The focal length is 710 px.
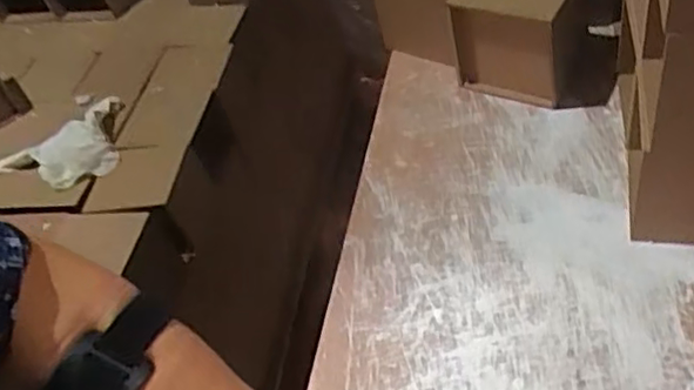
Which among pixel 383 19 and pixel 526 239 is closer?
pixel 526 239

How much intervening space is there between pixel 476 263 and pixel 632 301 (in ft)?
0.43

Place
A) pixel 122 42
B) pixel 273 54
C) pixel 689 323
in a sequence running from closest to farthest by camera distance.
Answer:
1. pixel 689 323
2. pixel 122 42
3. pixel 273 54

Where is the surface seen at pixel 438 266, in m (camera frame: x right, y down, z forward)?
(0.081, 0.061, 0.614)

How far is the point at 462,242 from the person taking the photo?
621 millimetres

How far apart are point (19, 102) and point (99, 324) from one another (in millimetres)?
943

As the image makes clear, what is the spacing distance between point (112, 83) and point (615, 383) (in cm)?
95.4

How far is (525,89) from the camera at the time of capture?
724 millimetres

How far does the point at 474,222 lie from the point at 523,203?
47 millimetres

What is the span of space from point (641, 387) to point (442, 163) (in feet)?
0.94

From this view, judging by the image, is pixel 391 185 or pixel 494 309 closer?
pixel 494 309

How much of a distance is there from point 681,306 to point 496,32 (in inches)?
12.39

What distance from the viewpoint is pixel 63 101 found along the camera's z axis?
3.914ft

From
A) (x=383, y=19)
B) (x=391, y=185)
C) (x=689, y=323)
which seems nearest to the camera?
(x=689, y=323)

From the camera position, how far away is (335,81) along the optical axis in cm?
178.3

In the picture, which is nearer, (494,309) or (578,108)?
(494,309)

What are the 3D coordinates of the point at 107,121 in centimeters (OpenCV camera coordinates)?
(-34.0, -11.0, 110.3)

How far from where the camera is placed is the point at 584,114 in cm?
69.4

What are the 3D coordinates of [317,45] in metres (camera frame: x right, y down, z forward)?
(-0.064, -0.365, 1.738)

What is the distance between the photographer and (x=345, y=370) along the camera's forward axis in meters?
0.57

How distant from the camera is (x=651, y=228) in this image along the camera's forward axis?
576 millimetres

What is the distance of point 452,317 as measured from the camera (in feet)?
1.89

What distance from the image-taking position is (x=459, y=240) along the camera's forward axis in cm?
62.3
